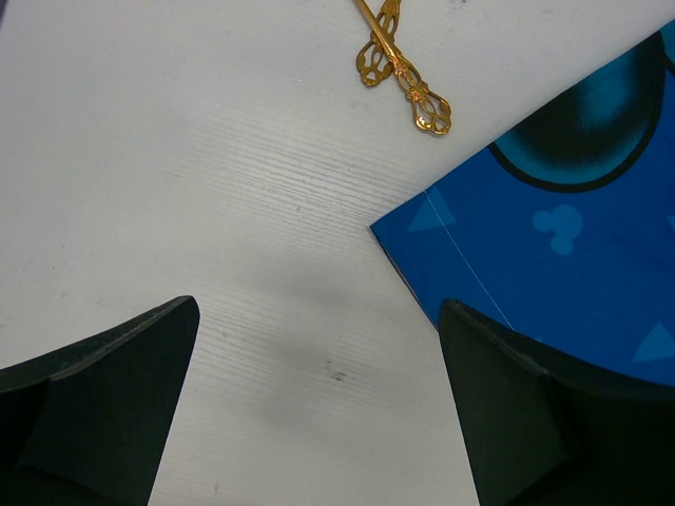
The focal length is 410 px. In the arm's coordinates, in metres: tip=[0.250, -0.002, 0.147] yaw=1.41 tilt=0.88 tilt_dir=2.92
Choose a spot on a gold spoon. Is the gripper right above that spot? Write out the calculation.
Gold spoon: pixel (429, 108)
Going straight down, the gripper lands at: (311, 283)
Offset right in the picture ≈ 0.081 m
Offset up in the picture ≈ 0.120 m
Picture right, in the arm's axes = (cos(yaw), sin(yaw)) = (cos(1.41), sin(1.41)) = (0.160, 0.987)
Picture up, in the arm's axes = (-sin(yaw), cos(yaw)) = (-0.987, 0.160)
Move = offset right × picture right + offset up × picture up = 0.081 × (0.160, 0.987) + 0.120 × (-0.987, 0.160) = (-0.105, 0.099) m
Goal = tip + move = (0.250, -0.002) + (-0.105, 0.099) = (0.145, 0.097) m
Length of the move = √((-0.105)² + 0.099²) = 0.144 m
Lined up (within 0.02 m)? 0.144 ≥ 0.02, so no
